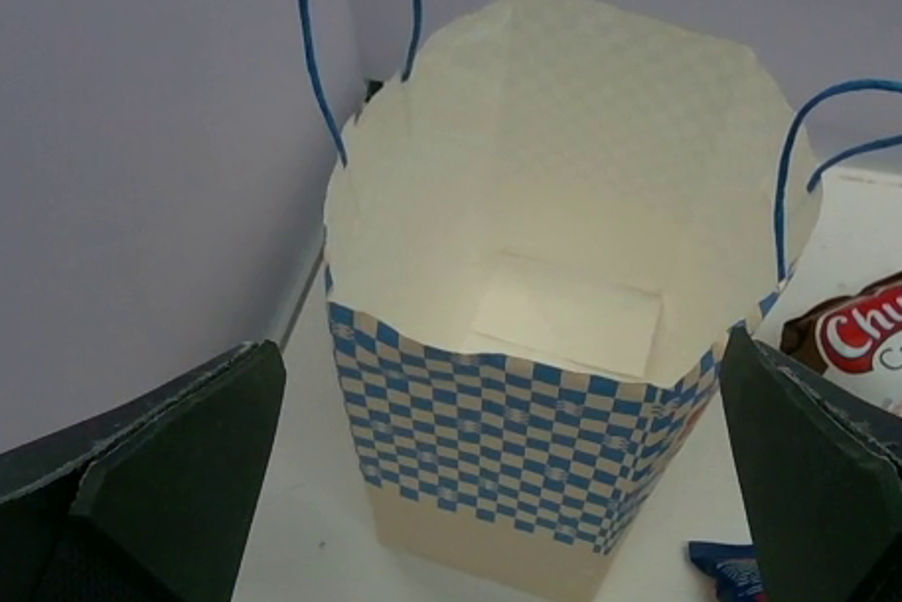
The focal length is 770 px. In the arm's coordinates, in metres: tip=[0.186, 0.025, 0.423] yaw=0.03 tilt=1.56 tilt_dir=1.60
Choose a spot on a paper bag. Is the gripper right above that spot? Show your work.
Paper bag: at (526, 421)
Spot straight below the gripper: below the picture
Error right in the picture ≈ 0.013 m
Error up in the picture ≈ 0.102 m
Picture right, in the arm's axes = (cos(yaw), sin(yaw)) = (cos(0.03), sin(0.03)) = (1.000, 0.030)
Picture up, in the arm's axes = (-sin(yaw), cos(yaw)) = (-0.030, 1.000)
Move = error right * picture right + error up * picture up = 0.013 * (1.000, 0.030) + 0.102 * (-0.030, 1.000) = (0.010, 0.102) m
New position = tip + move = (0.186, 0.025) + (0.010, 0.102) = (0.196, 0.127) m
Distance to move = sqrt(0.010^2 + 0.102^2) = 0.102 m
Lined up (within 0.02 m)? 0.102 >= 0.02, so no
